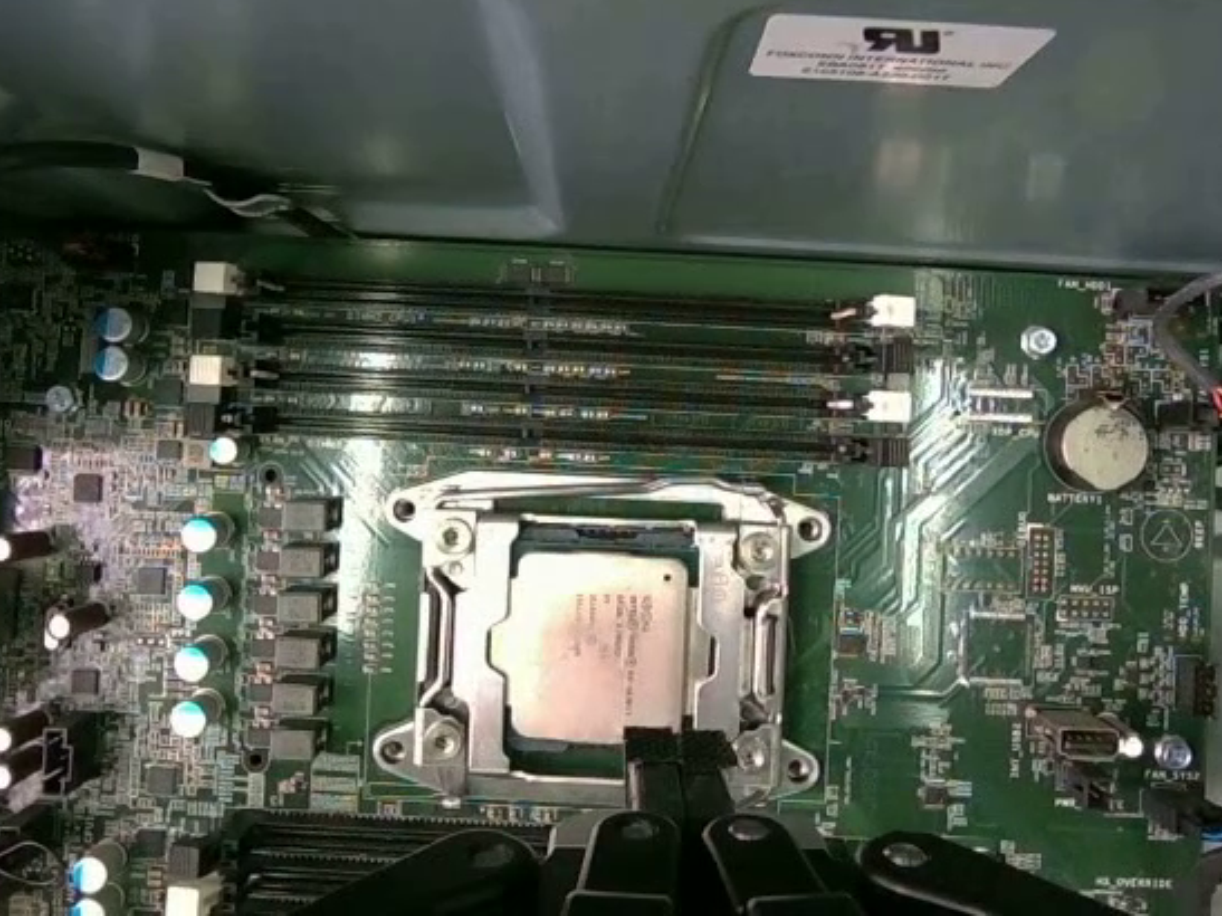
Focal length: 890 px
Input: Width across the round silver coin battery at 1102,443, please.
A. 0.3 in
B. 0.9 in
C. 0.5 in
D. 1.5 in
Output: B.
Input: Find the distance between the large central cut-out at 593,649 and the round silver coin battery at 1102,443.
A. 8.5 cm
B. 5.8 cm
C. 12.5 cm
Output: C.
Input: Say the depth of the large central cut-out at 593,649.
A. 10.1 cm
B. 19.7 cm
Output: B.
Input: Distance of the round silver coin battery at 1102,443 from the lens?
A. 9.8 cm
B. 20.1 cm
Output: B.
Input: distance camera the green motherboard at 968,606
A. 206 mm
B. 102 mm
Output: A.
